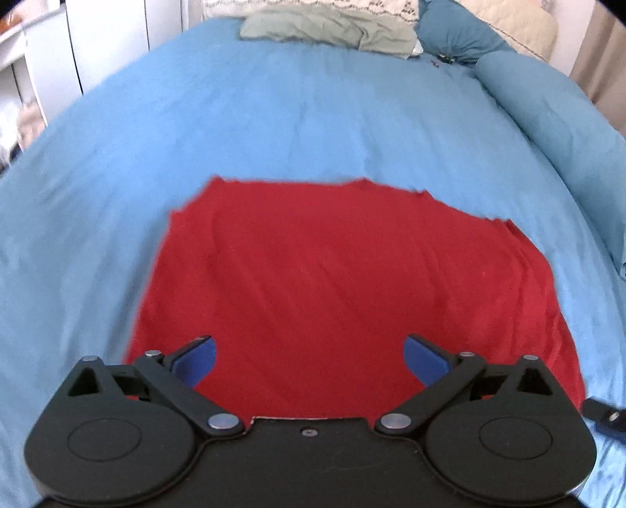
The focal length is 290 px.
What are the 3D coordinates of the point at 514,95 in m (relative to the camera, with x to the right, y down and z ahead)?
(0.566, -0.488, 0.547)

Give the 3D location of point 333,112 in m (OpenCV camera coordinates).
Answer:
(0.040, -0.271, 0.441)

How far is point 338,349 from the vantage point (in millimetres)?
223

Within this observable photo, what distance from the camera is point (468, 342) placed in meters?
0.23

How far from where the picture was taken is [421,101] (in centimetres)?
52.9

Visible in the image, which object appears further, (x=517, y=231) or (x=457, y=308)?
(x=517, y=231)

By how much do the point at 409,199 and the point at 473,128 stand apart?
1.139ft

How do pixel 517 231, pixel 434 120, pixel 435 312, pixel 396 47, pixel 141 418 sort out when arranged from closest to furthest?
pixel 141 418 < pixel 435 312 < pixel 517 231 < pixel 434 120 < pixel 396 47

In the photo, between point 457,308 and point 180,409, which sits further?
point 457,308

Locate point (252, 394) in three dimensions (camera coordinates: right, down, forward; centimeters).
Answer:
(-4.3, 9.0, 19.8)

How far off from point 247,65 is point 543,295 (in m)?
0.73

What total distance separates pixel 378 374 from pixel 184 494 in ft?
0.65

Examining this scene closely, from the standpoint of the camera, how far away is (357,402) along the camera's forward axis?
7.95 inches

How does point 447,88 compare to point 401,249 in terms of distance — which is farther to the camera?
point 447,88

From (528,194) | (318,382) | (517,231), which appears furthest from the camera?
(528,194)

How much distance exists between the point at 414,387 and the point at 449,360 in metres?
0.14

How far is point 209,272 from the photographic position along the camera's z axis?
0.807 ft

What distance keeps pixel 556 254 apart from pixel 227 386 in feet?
1.49

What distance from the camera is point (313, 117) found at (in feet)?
1.39

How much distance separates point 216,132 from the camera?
0.37 meters

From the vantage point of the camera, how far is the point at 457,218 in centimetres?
32.4

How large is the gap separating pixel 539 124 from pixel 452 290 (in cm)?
60.1

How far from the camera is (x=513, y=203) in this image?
0.36 m
